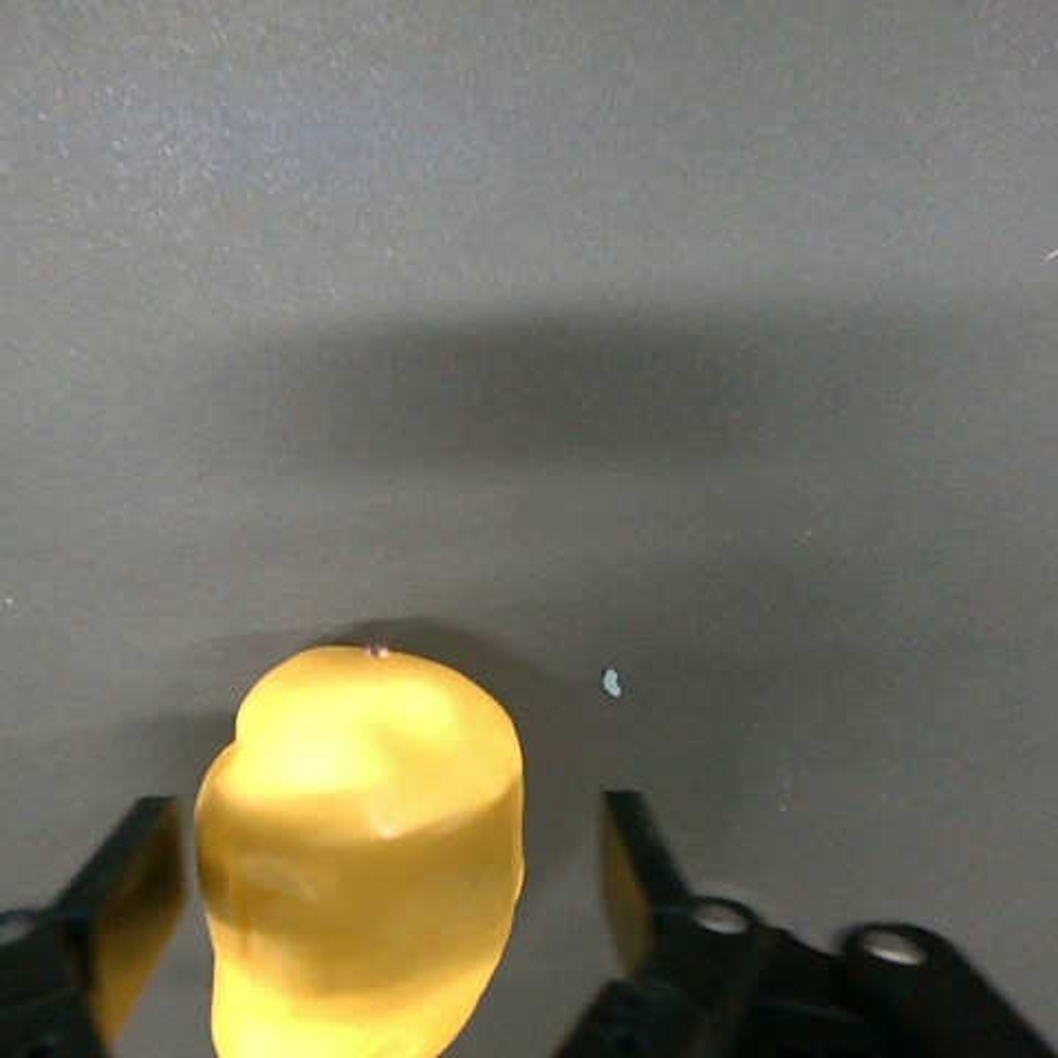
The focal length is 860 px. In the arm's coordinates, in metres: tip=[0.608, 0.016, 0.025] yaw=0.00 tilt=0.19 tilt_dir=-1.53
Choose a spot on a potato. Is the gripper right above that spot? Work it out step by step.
Potato: at (364, 847)
Spot straight below the gripper: (394, 861)
Gap right in the picture ≈ -0.003 m
Gap up in the picture ≈ 0.022 m
Picture right, in the arm's axes = (cos(yaw), sin(yaw)) = (cos(0.00), sin(0.00)) = (1.000, 0.000)
Picture up, in the arm's axes = (-sin(yaw), cos(yaw)) = (0.000, 1.000)
Move = gap right * picture right + gap up * picture up = -0.003 * (1.000, 0.000) + 0.022 * (0.000, 1.000) = (-0.003, 0.022) m
New position = tip + move = (0.608, 0.016) + (-0.003, 0.022) = (0.605, 0.038) m
Distance to move = sqrt((-0.003)^2 + 0.022^2) = 0.022 m
Lined up (within 0.02 m)? 0.022 >= 0.02, so no
